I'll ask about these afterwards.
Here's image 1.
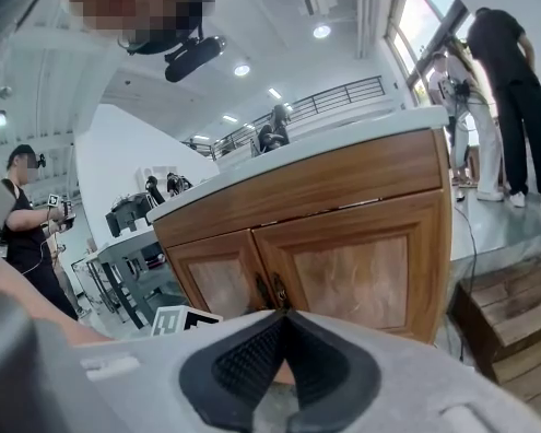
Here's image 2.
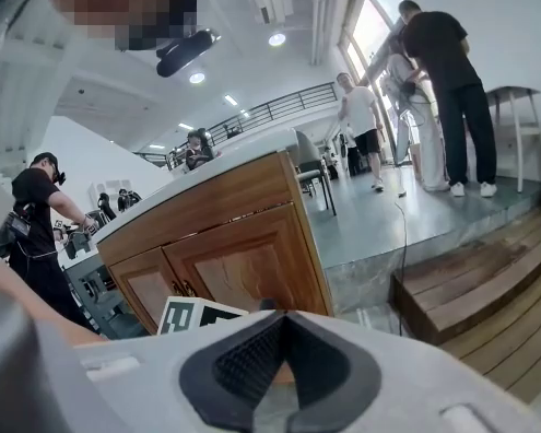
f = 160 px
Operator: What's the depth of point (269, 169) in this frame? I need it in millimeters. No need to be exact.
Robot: 236 millimeters.
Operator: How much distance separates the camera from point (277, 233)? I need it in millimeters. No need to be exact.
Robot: 251 millimeters.
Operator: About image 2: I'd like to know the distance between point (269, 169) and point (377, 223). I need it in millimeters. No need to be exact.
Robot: 991 millimeters.
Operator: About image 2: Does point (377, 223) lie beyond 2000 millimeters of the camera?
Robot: No.
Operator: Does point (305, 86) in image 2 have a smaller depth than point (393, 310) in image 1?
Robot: No.
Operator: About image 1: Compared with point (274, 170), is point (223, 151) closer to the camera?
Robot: No.
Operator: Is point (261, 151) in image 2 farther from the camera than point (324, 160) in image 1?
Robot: Yes.
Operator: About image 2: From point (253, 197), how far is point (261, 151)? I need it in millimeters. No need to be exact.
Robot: 69 millimeters.
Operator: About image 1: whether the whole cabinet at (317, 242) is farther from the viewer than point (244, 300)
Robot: No.
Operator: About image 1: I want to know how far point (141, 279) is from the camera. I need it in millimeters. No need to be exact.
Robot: 1064 millimeters.
